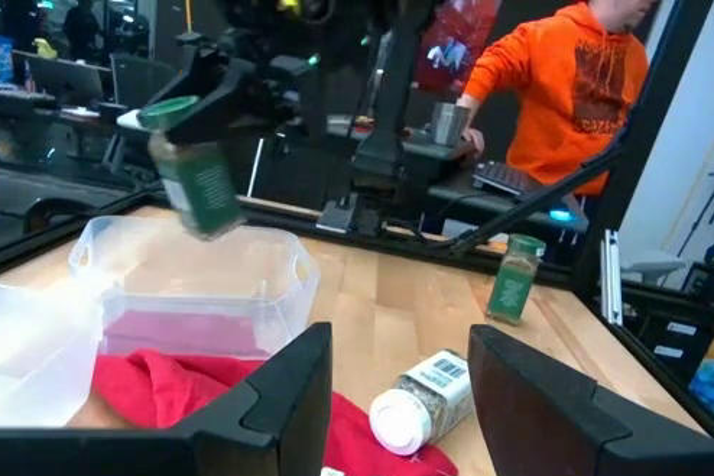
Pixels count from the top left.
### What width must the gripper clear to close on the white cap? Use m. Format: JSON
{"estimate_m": 0.045}

